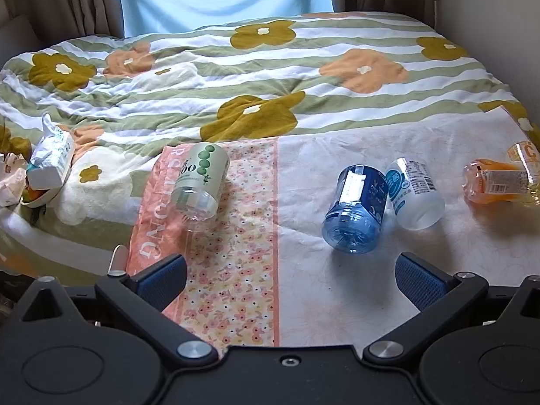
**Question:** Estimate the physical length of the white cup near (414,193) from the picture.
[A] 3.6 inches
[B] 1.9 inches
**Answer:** A

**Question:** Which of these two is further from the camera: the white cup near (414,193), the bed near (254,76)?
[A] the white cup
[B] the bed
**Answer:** B

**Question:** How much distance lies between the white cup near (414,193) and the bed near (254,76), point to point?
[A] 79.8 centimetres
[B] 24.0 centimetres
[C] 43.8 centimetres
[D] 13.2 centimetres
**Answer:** A

